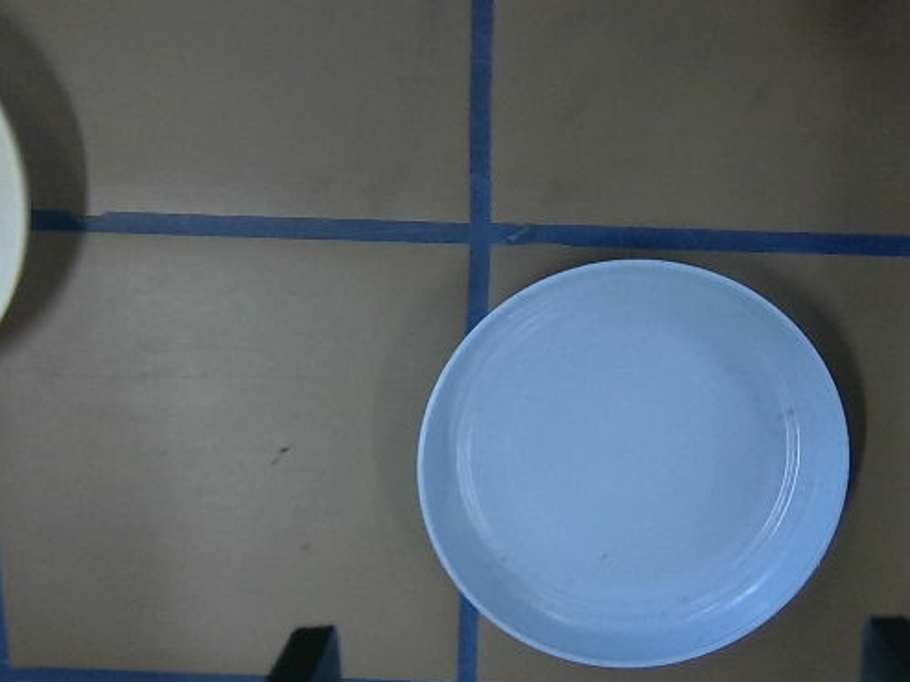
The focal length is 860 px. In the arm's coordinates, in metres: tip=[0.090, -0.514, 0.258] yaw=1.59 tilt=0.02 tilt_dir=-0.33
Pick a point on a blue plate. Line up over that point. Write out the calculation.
Blue plate: pixel (632, 446)
Spot straight below the gripper: (562, 381)
Gap right in the image ≈ 0.033 m
Gap up in the image ≈ -0.034 m
Image right, in the arm's axes = (cos(yaw), sin(yaw)) = (cos(1.59), sin(1.59)) = (-0.019, 1.000)
Image up, in the arm's axes = (-sin(yaw), cos(yaw)) = (-1.000, -0.019)
Move = gap right × image right + gap up × image up = 0.033 × (-0.019, 1.000) + (-0.034) × (-1.000, -0.019) = (0.033, 0.034) m
Target = tip + move = (0.090, -0.514) + (0.033, 0.034) = (0.123, -0.480) m
Length of the move = √(0.033² + 0.034²) = 0.047 m
Already lined up (within 0.02 m)? 0.047 ≥ 0.02, so no
